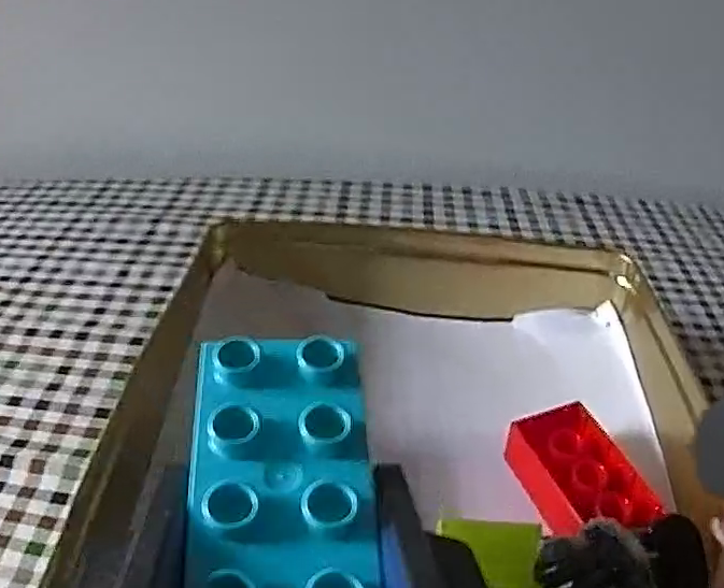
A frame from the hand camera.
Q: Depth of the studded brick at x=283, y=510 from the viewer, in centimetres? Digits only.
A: 9.9
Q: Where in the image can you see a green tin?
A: No green tin in view
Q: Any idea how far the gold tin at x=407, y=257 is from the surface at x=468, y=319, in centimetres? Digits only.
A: 4.3
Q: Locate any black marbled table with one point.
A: No black marbled table in view
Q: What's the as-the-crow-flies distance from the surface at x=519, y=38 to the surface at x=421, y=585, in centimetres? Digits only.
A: 39.7
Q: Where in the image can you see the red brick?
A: x=584, y=472
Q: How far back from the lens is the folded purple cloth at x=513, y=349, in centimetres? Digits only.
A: Folded purple cloth not visible
